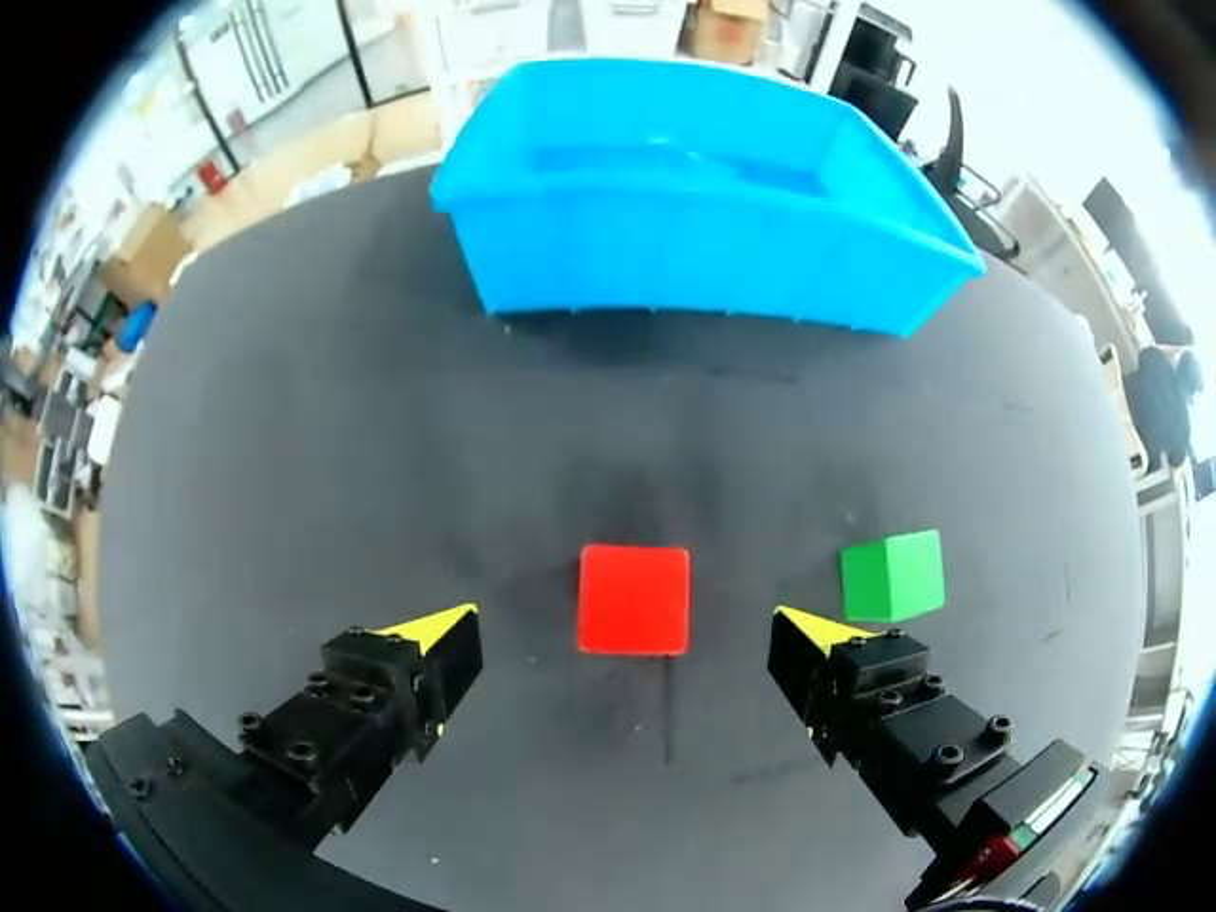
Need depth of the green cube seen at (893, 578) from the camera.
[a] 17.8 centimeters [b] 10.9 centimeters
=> [b]
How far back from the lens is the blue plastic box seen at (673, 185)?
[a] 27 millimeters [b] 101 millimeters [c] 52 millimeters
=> [b]
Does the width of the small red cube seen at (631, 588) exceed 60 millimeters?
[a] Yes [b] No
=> [b]
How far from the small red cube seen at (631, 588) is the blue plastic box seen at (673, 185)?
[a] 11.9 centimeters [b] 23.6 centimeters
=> [a]
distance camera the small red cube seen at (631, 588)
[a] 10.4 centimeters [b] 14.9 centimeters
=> [a]
